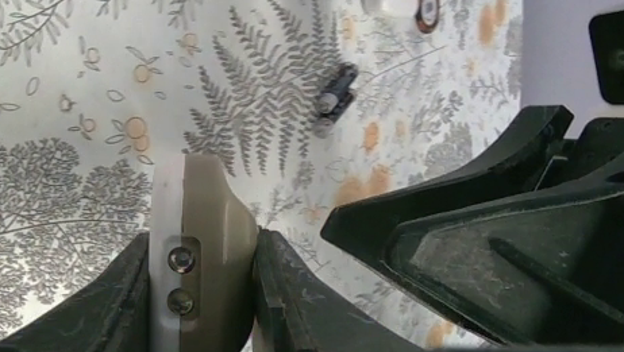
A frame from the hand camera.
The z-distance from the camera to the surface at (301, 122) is 35 centimeters.
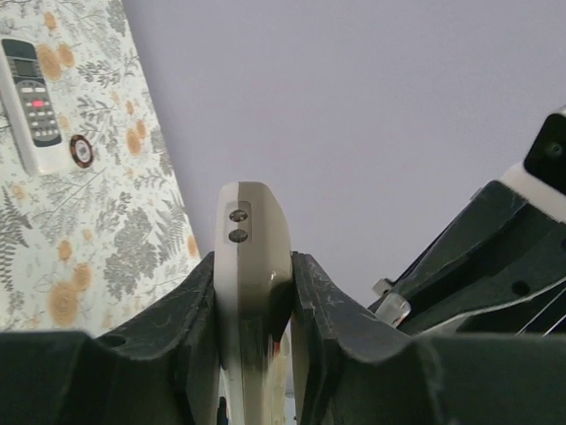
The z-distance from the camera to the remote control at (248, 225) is 12 centimeters.
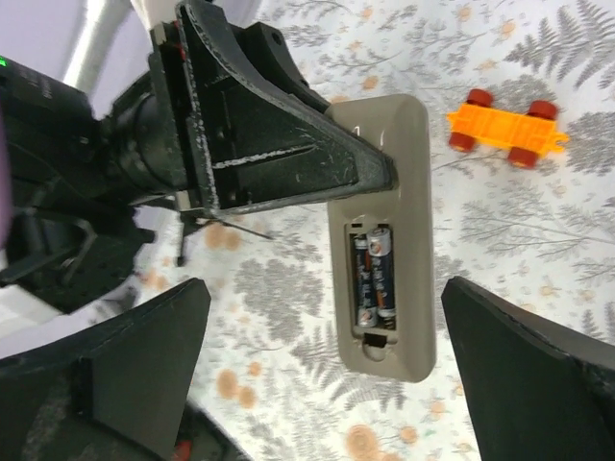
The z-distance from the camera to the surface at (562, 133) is 38 centimeters.
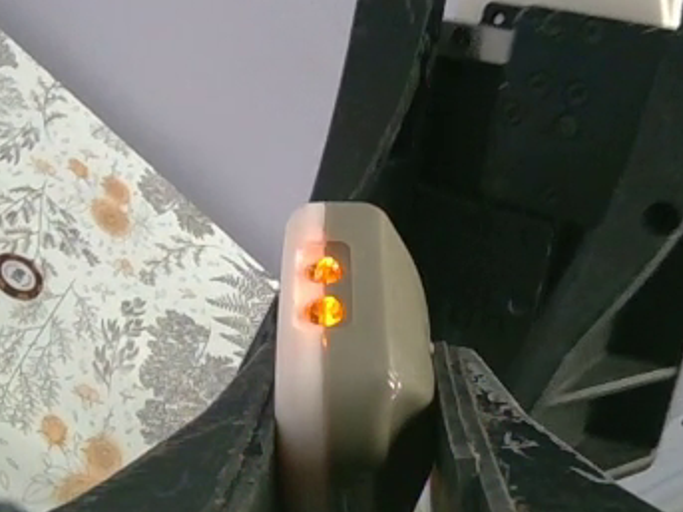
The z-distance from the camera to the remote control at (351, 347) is 11 centimeters.
